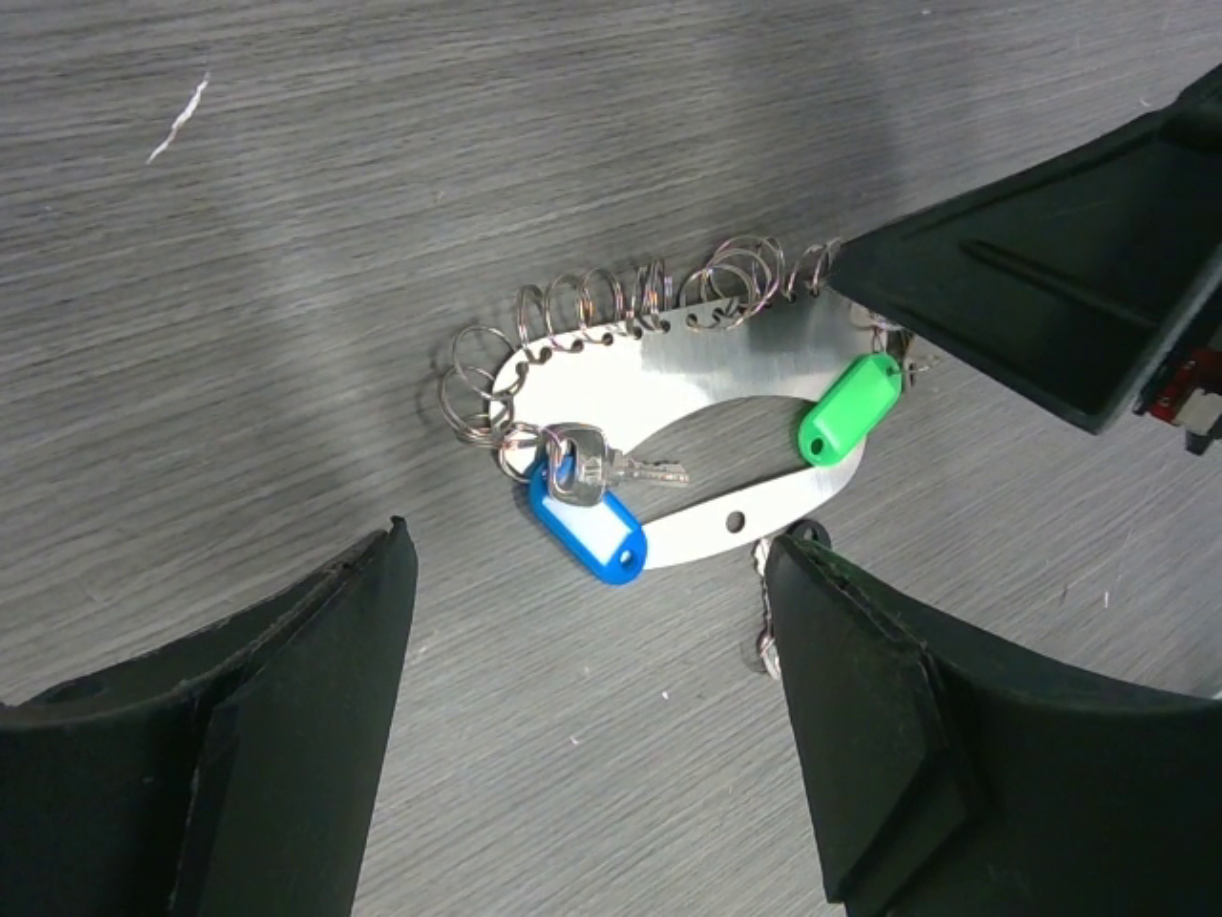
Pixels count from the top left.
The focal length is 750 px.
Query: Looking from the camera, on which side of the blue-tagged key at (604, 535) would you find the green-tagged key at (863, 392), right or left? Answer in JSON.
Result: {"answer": "right"}
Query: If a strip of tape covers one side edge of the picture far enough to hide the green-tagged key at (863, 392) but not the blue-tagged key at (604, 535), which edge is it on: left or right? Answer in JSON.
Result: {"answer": "right"}
